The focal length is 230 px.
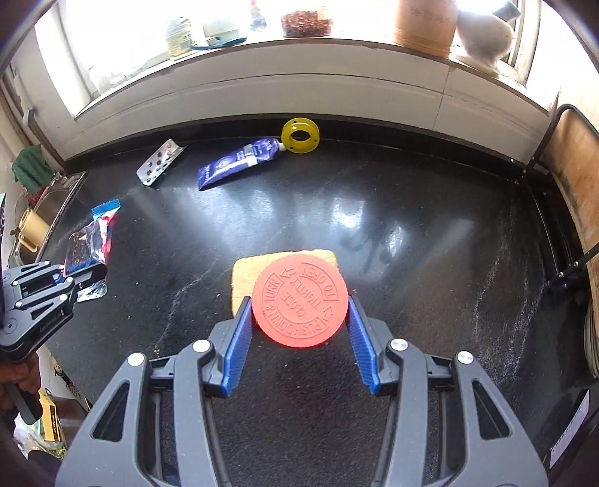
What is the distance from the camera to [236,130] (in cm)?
37.0

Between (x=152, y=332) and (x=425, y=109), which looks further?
(x=425, y=109)

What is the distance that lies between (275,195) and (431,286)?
0.744 ft

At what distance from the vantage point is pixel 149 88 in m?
0.298

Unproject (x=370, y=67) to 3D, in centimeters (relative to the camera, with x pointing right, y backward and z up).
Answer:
(9.8, -24.0, 25.1)

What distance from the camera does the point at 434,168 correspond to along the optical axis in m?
0.311

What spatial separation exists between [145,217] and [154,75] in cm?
27.5

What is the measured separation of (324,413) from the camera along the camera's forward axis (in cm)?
17.5

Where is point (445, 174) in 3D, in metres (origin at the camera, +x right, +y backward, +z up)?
(0.233, -0.305, 0.117)

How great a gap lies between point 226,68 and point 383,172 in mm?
299

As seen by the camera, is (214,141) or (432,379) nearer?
(432,379)

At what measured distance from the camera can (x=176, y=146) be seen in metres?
0.388

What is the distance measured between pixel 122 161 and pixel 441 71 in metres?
0.683

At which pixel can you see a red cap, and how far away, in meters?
(300,299), 0.112 meters

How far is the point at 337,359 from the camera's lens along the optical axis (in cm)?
20.1

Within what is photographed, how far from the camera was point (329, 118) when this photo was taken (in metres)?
0.323

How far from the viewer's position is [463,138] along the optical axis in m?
0.287

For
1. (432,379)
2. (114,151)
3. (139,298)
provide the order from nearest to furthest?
(432,379) < (139,298) < (114,151)

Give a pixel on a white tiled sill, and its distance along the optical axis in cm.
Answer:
(300, 89), 29.8 cm
